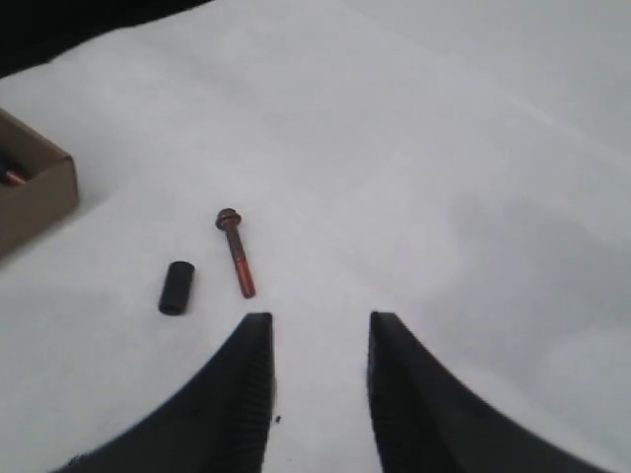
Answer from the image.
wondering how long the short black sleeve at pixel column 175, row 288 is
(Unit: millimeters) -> Roughly 36 mm.
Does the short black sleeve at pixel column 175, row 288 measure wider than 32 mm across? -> No
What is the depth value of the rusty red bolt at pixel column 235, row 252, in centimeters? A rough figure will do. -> 34 cm or so.
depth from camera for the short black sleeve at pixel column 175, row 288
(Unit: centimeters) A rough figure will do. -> Roughly 31 cm.
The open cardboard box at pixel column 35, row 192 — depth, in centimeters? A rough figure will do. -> The open cardboard box at pixel column 35, row 192 sits about 31 cm away.
